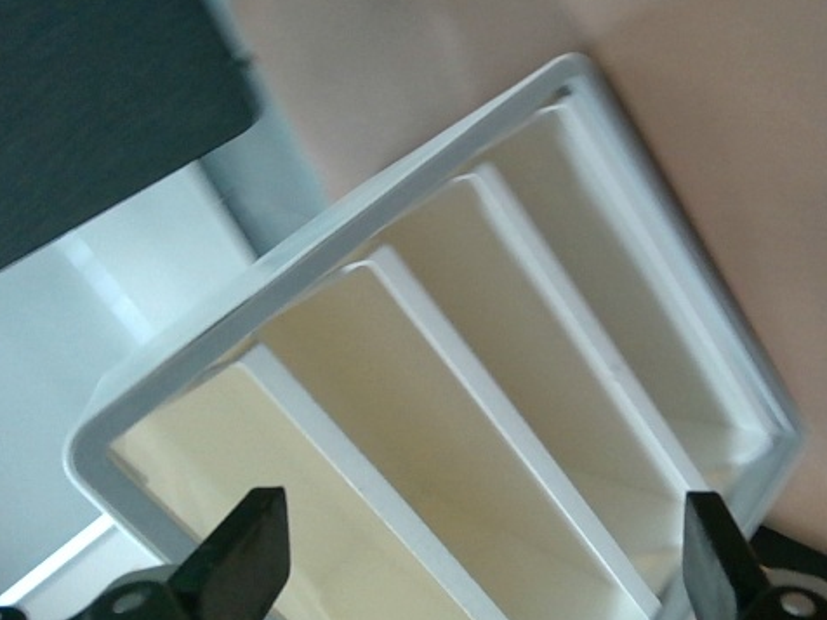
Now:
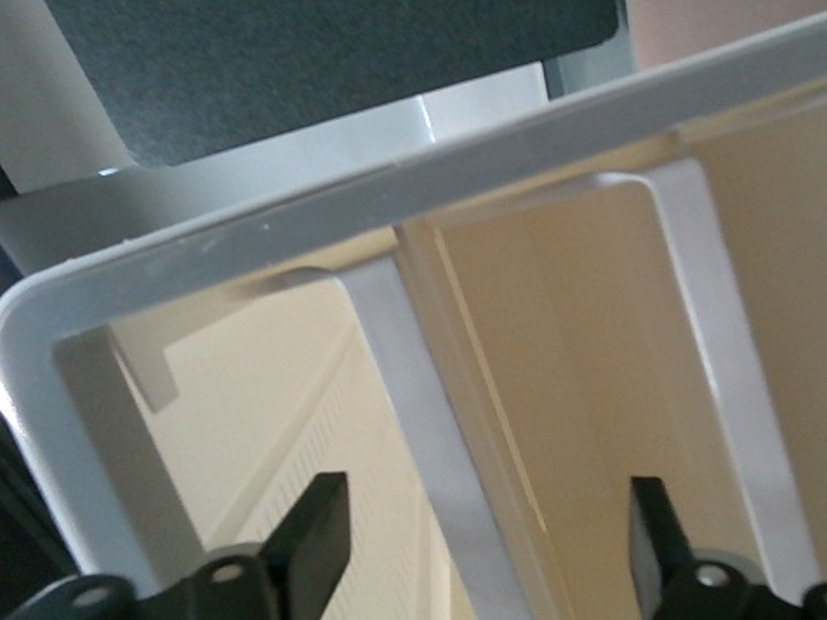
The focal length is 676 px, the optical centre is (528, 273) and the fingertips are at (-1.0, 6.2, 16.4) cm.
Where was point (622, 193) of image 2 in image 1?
[358, 272]
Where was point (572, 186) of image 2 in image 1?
[331, 277]
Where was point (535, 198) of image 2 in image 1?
[315, 289]
